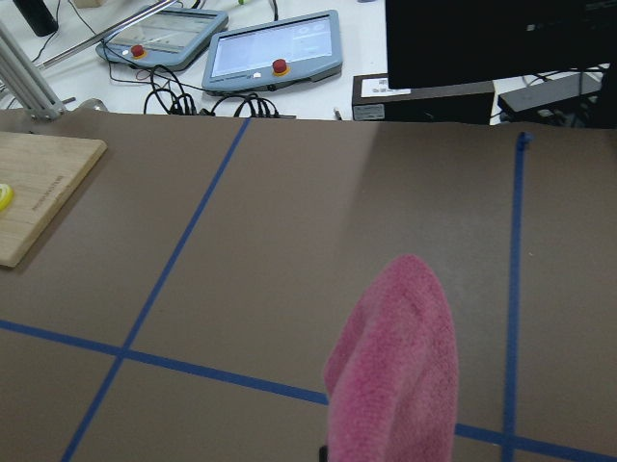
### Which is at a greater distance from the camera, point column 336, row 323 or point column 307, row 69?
Point column 307, row 69.

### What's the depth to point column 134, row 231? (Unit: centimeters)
58.6 cm.

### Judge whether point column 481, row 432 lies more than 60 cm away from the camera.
No.

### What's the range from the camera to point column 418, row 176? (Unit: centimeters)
56.0 cm.

